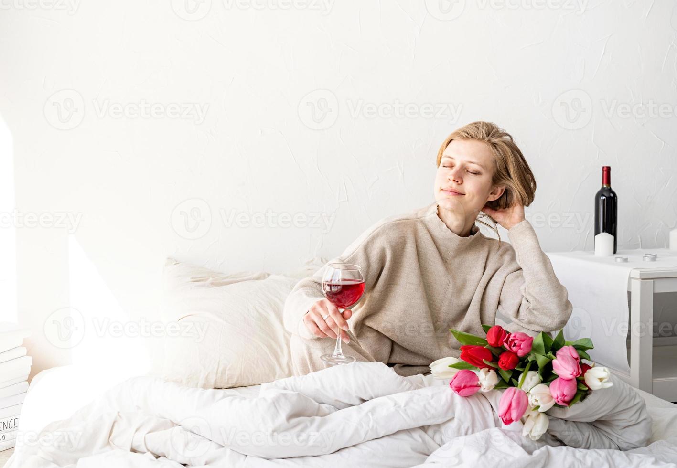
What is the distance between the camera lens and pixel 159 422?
1.19 metres

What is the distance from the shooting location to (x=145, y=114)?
6.89 ft

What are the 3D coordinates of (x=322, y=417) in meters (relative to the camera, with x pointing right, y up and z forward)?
(-0.03, -0.34, 1.12)

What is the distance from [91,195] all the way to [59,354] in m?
0.58

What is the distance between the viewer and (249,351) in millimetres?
1692

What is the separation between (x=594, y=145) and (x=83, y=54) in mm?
1964

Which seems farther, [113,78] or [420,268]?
[113,78]

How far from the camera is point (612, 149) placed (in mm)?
2486

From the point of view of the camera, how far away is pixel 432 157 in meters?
2.30

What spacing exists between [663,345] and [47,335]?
8.01 ft

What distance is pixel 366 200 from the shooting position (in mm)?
2260

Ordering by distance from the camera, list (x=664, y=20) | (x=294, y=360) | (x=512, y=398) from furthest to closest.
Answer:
(x=664, y=20) → (x=294, y=360) → (x=512, y=398)

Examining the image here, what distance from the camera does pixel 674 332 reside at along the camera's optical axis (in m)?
2.61

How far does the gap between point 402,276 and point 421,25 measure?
3.83 feet

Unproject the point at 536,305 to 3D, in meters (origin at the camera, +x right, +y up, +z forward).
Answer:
(0.49, -0.18, 1.49)

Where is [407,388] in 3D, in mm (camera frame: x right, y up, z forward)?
(138, -309, 1214)

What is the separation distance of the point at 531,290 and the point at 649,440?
1.36ft

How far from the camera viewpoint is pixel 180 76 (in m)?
2.11

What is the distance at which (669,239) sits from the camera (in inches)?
100

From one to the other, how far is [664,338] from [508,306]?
1.42 meters

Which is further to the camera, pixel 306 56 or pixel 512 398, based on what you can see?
pixel 306 56

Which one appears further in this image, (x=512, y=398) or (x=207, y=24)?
(x=207, y=24)

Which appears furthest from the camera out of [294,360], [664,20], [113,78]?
[664,20]
